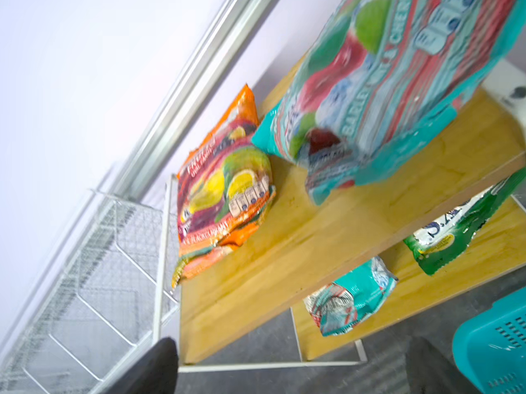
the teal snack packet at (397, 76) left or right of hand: right
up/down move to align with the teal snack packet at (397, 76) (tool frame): up by 76 millimetres
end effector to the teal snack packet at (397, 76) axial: 63 millimetres
